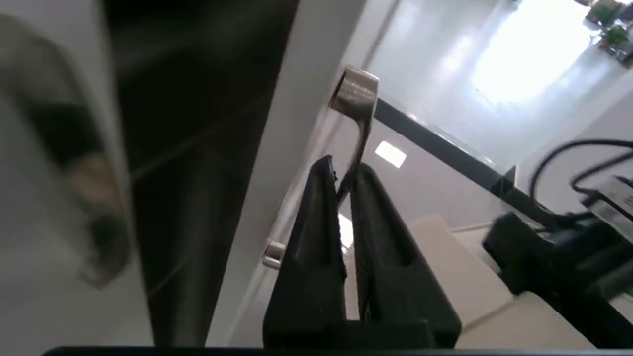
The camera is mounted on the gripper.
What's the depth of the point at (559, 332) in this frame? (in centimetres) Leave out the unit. 19.7
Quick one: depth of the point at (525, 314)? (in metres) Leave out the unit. 0.209
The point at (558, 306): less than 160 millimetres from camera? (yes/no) No.
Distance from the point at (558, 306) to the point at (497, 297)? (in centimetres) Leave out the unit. 4.8
